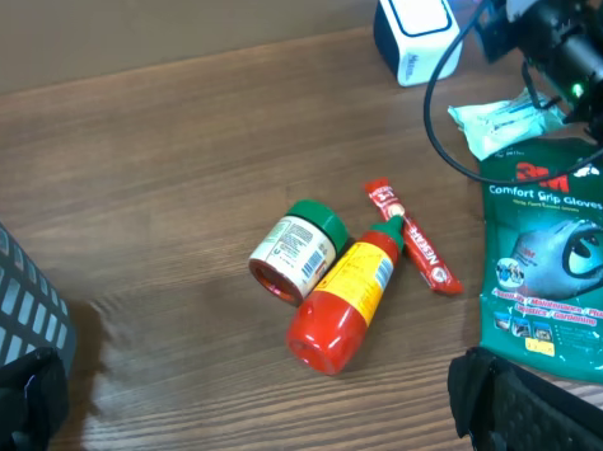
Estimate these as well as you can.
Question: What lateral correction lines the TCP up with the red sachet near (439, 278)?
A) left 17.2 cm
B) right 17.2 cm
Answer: B)

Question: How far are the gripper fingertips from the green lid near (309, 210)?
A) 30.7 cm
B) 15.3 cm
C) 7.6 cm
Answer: A)

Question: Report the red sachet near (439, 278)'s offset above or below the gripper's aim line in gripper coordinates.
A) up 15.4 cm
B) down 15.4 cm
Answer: B)

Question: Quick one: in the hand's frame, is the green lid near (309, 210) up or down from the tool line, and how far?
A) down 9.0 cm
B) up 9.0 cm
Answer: A)

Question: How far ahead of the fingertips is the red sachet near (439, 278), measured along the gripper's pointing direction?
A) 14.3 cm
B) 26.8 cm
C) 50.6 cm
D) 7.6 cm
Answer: B)

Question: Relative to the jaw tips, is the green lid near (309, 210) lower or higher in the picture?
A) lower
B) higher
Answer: B)

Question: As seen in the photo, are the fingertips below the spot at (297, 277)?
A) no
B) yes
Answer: B)

